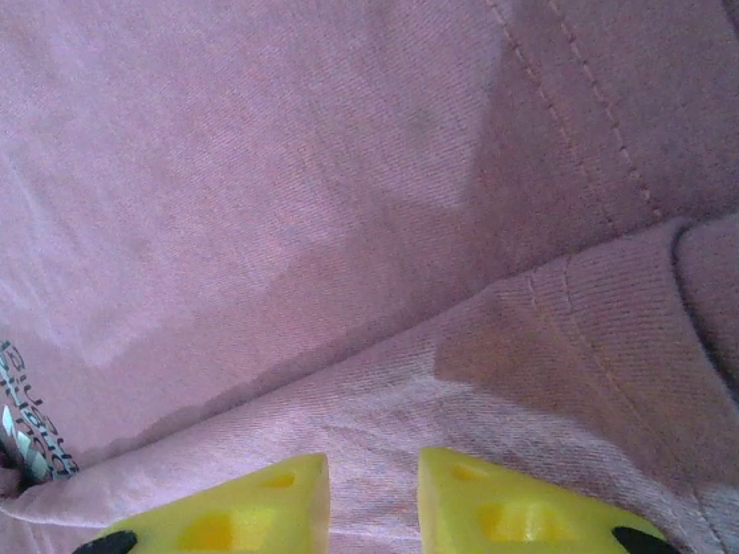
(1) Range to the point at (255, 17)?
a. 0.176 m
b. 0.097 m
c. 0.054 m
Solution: b.
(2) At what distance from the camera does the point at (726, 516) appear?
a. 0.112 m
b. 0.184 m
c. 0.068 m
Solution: c.
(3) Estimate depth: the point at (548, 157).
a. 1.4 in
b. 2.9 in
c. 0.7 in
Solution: b.
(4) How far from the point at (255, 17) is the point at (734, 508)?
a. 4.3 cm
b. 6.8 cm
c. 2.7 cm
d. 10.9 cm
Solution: d.
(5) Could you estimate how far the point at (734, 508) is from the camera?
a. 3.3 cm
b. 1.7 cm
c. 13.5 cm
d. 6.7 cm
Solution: d.
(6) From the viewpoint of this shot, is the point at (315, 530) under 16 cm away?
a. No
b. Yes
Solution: b.
